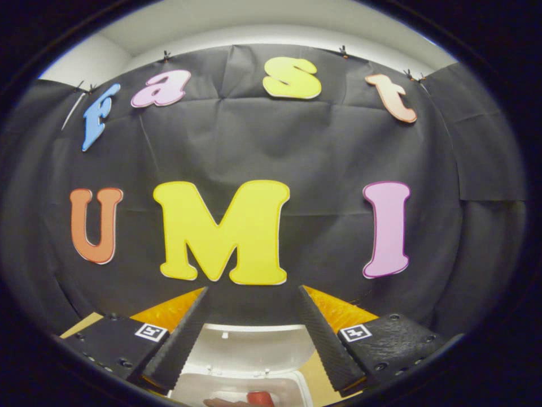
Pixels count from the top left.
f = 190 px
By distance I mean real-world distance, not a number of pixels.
point (x=193, y=304) → point (x=346, y=201) length - 434mm
nearest to cam (point (x=193, y=304)|point (x=344, y=114)) - Point (x=193, y=304)
point (x=384, y=111) observed depth - 448mm
point (x=237, y=199) distance from point (x=166, y=306) - 349mm
more distant of point (x=166, y=306) / point (x=338, y=168) - Point (x=338, y=168)
depth to point (x=237, y=199) - 430mm
measured depth of point (x=346, y=201) - 446mm
